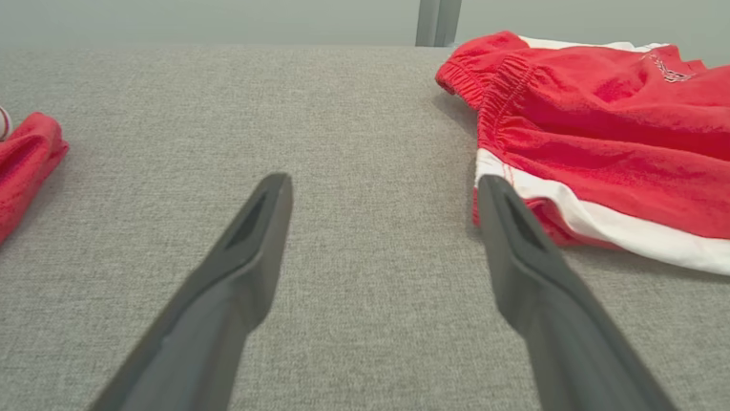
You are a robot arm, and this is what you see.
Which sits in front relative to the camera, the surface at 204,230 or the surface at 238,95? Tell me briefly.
Closer: the surface at 204,230
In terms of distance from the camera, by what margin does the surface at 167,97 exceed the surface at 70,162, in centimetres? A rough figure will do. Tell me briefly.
Depth difference is 6 cm.
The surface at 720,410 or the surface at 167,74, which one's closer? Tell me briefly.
The surface at 720,410 is the nearer one.
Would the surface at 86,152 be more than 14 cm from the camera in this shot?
Yes.
